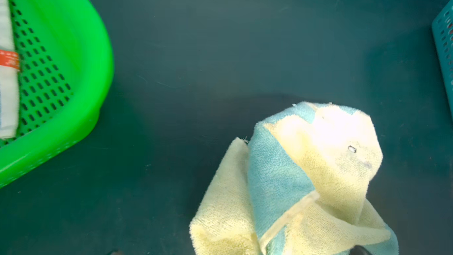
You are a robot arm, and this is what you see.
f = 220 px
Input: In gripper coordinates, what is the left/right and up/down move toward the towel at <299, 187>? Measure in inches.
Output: right 2.2 inches and down 1.7 inches
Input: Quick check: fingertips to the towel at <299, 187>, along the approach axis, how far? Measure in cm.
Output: roughly 8.4 centimeters
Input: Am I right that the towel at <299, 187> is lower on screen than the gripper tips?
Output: no
